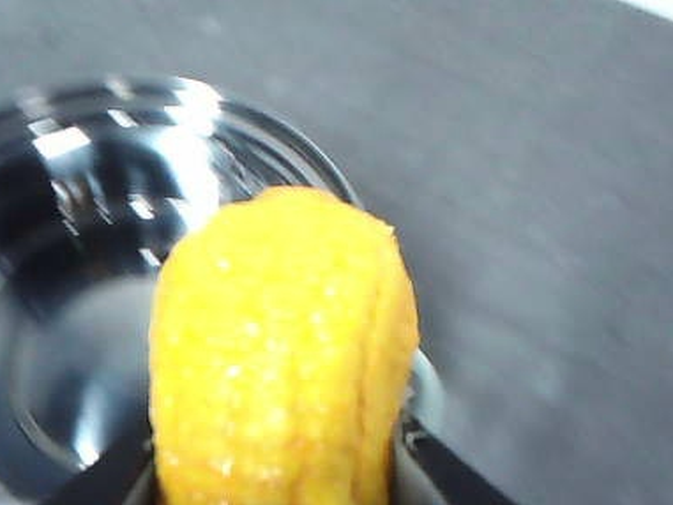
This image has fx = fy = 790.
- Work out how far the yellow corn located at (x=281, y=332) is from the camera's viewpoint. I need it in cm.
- About 10.1 cm from the camera.
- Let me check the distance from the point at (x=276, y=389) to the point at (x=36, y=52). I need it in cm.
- Estimated: 55.9 cm.
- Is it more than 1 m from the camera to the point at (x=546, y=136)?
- No
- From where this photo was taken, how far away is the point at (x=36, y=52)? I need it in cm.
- It's roughly 58.6 cm from the lens.
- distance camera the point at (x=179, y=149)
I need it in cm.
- Its depth is about 40.6 cm.
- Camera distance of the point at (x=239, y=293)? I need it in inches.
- About 4.1 in.
